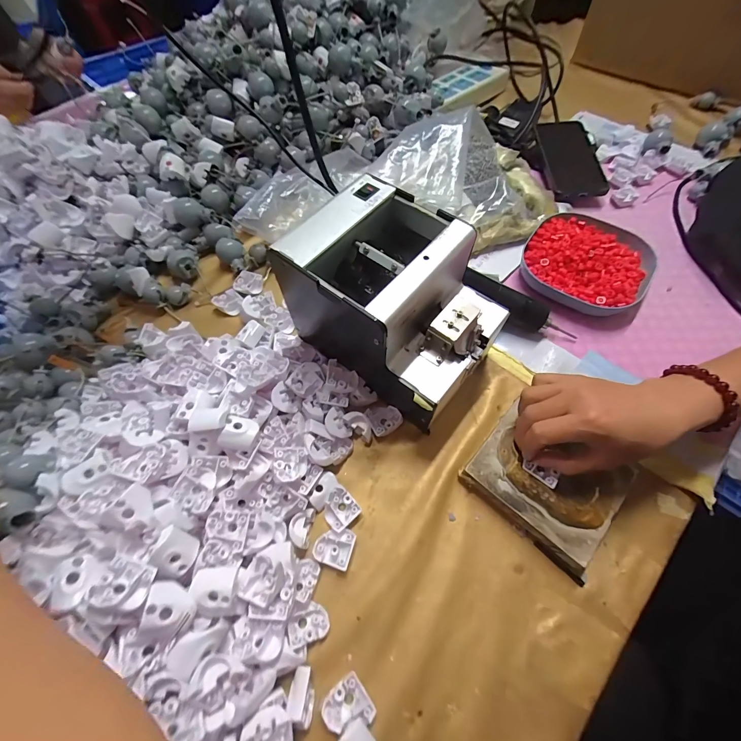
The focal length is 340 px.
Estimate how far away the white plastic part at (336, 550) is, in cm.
29.3
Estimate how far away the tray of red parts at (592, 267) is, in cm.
41.7
